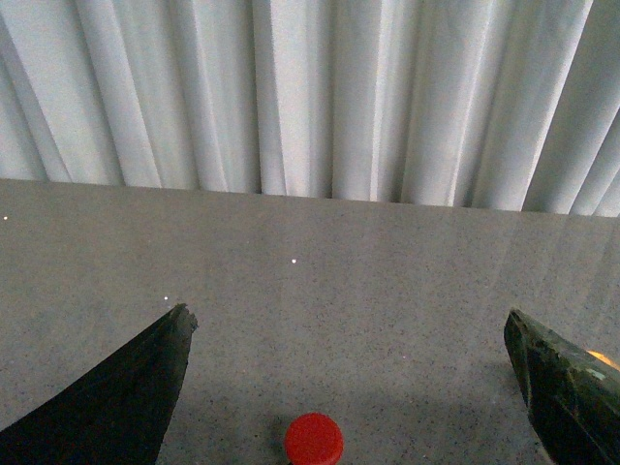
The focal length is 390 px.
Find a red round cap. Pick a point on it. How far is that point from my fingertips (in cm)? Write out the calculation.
Where the fingertips would meet: at (343, 319), depth ≈ 10.2 cm
Red round cap: at (312, 439), depth ≈ 24.6 cm
Ahead = object depth - fingertip depth = 24.6 - 10.2 = 14.4 cm
Right of the fingertips ≈ -0.7 cm
Down from the fingertips ≈ 10.7 cm
Total distance = √(ahead² + right² + down²) = √(14.4² + (-0.7)² + 10.7²) = 18.0 cm
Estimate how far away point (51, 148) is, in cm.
73.9
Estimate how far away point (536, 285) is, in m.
0.508
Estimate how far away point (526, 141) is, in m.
0.616
